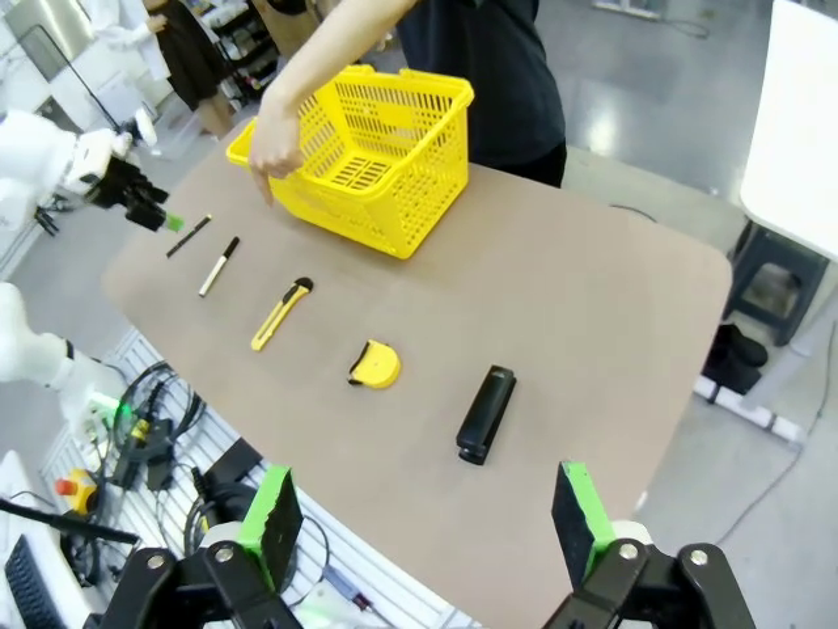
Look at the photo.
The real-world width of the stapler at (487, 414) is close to 0.038 meters.
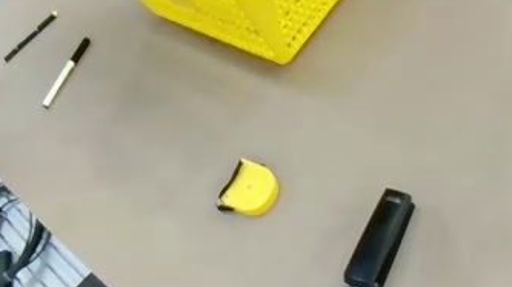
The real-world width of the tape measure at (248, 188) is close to 0.061 meters.
